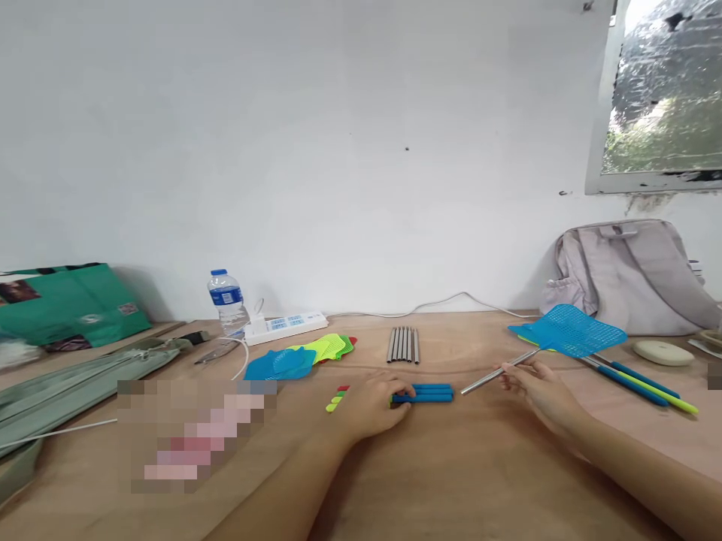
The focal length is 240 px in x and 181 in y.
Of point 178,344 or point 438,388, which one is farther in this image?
point 178,344

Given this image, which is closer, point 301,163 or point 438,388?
point 438,388

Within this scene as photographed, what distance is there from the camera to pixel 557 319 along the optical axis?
1.129 ft

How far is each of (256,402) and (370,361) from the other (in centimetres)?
20.0

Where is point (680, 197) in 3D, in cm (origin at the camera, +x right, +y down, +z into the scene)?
(87.3, -26.8, 51.8)

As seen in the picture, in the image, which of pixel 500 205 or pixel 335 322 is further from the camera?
pixel 335 322

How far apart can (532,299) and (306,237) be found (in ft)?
2.277

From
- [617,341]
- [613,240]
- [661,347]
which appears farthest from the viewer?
[613,240]

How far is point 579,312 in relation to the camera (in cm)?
33.6

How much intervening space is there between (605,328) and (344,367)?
0.456 metres

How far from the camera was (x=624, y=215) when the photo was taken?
1.802 feet

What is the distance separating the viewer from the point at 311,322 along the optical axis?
69.7cm

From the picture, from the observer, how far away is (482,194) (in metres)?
0.590

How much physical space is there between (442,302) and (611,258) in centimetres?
45.9

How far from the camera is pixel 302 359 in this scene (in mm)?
520

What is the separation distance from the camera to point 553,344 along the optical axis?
322mm

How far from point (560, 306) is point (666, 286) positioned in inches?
14.26

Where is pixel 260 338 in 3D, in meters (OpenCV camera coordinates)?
(-0.242, 0.223, 0.646)

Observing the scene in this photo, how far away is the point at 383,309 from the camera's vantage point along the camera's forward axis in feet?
2.362

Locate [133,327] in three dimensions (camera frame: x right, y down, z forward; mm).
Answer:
(-657, 224, 840)

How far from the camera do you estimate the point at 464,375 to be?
400 millimetres

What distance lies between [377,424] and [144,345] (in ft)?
2.133

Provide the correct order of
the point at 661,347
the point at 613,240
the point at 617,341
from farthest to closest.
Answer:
the point at 613,240 > the point at 661,347 > the point at 617,341
